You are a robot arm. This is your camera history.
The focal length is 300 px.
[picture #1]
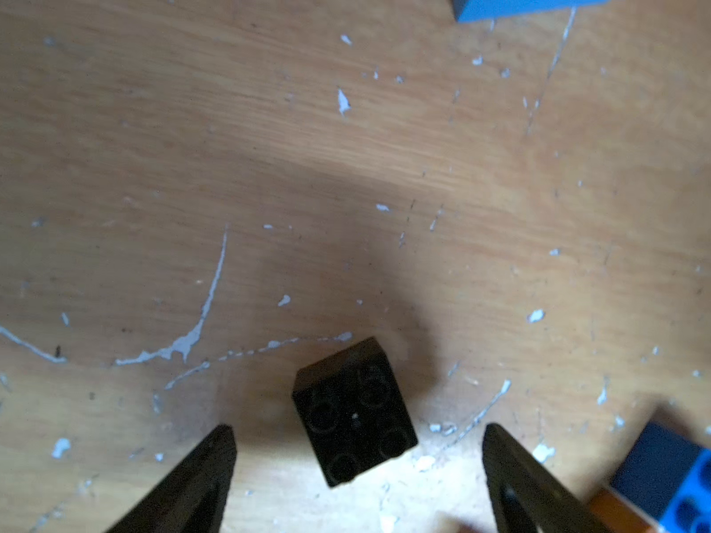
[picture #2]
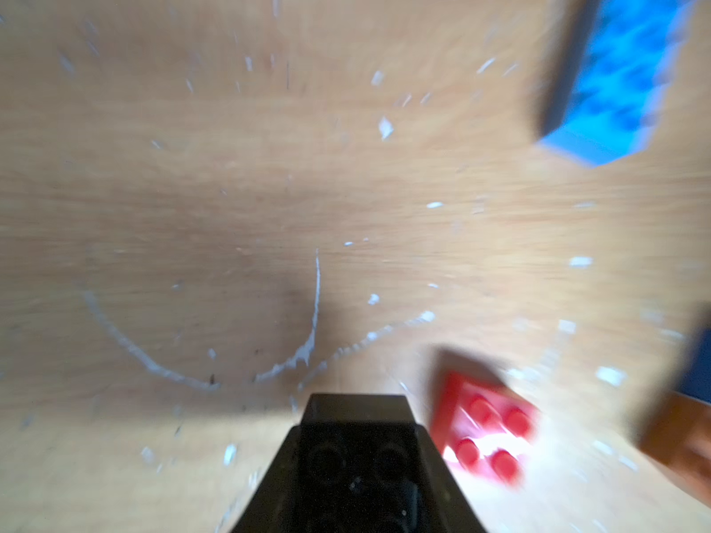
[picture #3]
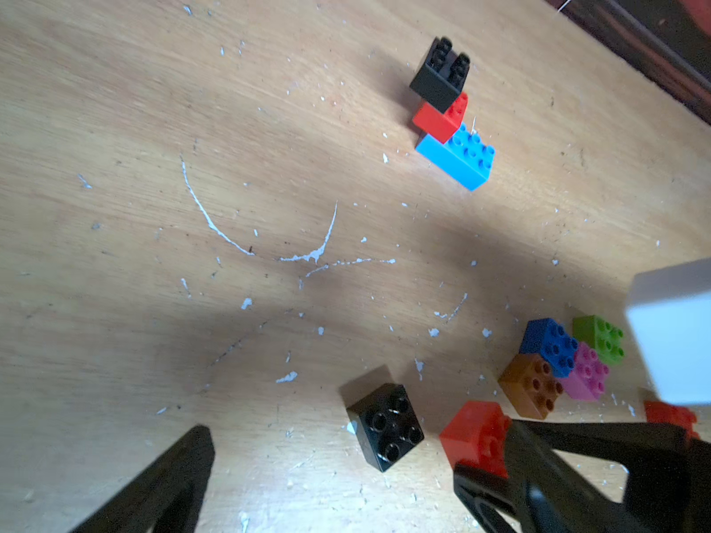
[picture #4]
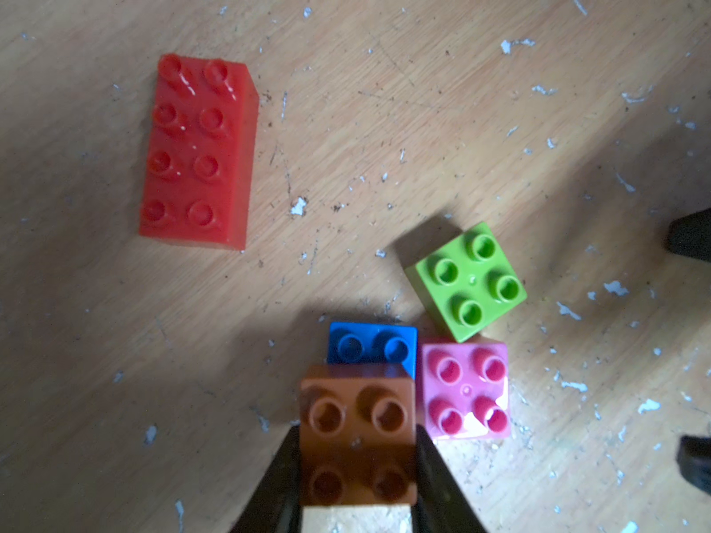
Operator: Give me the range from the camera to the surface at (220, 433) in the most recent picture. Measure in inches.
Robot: about 4.6 inches
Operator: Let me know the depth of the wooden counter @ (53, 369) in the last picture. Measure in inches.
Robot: about 4.4 inches
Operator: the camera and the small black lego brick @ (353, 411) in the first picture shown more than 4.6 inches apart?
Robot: no
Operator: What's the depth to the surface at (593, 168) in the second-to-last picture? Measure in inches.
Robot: about 14.5 inches
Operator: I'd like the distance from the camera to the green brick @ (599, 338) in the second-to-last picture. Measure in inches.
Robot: about 10.2 inches
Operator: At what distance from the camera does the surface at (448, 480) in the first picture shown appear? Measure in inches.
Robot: about 4.7 inches
